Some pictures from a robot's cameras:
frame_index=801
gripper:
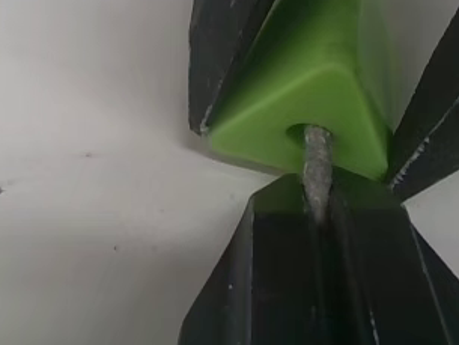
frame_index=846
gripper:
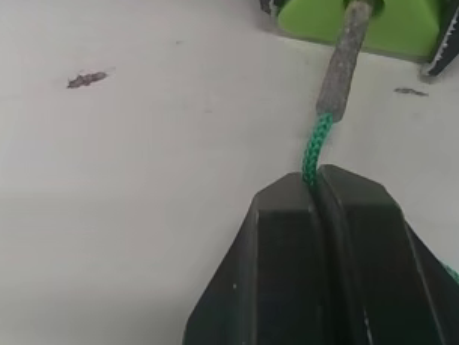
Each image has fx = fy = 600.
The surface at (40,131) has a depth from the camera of 108 mm.
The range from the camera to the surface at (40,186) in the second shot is 103 mm.
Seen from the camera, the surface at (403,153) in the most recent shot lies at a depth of 104 mm.
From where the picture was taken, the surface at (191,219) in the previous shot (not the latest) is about 99 mm away.
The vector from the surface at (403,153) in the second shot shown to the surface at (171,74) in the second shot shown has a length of 45 mm.
